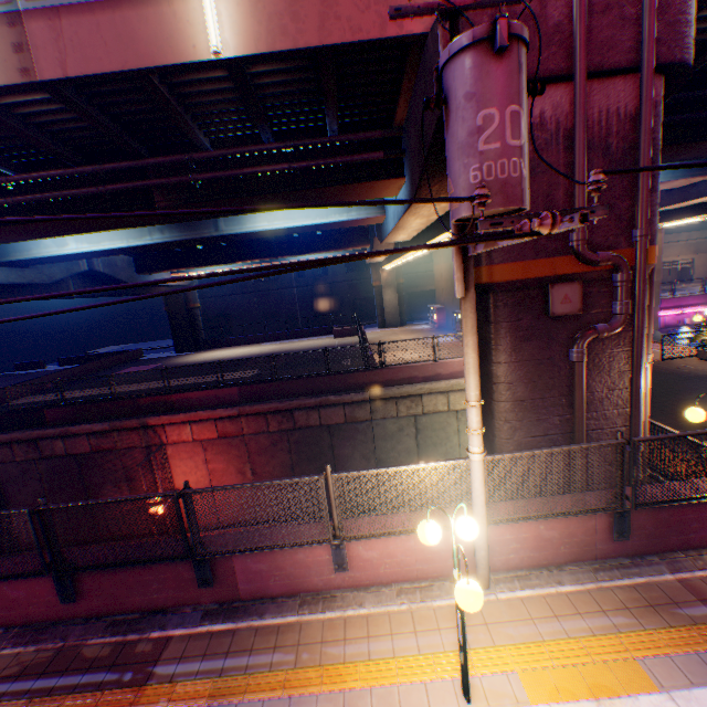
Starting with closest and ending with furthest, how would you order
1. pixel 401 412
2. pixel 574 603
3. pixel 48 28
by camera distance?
pixel 574 603 < pixel 48 28 < pixel 401 412

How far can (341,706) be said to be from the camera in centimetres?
434

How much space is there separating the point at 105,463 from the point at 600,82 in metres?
21.6

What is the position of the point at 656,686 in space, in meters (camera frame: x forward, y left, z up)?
(4.16, -3.57, -3.92)

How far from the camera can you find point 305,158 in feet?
32.6

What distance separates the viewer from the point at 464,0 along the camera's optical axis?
161 inches

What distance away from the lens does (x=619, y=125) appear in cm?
604

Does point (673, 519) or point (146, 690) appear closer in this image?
point (146, 690)

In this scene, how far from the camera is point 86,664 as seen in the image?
5250 mm

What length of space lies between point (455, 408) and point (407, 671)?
41.5 ft

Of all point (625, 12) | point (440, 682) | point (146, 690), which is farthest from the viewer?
point (625, 12)

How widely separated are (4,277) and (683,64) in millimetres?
23932

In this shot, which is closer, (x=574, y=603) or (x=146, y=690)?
(x=146, y=690)

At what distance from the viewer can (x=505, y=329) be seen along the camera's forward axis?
6750 millimetres

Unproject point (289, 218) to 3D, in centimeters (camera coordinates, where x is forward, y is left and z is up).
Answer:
(1535, 276, 588)

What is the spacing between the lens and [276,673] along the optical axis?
15.8 feet

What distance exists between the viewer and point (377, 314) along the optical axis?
123 ft

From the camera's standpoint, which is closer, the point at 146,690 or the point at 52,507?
the point at 146,690

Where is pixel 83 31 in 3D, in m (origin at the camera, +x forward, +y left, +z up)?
(6.32, 4.83, 5.76)

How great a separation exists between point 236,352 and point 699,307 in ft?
128

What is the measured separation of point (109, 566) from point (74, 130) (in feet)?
32.3

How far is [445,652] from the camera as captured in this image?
189 inches

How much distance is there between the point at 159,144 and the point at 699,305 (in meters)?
37.9
